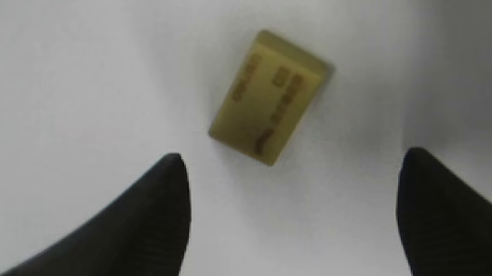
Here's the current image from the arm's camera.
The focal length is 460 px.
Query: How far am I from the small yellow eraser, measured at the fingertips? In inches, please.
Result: around 1.0in
